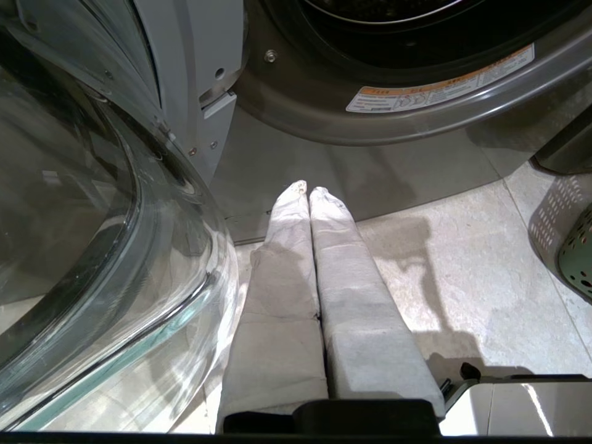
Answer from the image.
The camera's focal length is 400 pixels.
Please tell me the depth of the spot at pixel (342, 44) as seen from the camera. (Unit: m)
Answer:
The spot at pixel (342, 44) sits about 0.427 m away.
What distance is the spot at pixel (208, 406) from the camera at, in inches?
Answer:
It's roughly 24.9 in from the lens.
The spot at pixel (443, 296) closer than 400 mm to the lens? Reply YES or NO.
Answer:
NO.
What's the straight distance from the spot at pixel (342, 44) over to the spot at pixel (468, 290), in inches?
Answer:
20.2 in or so.
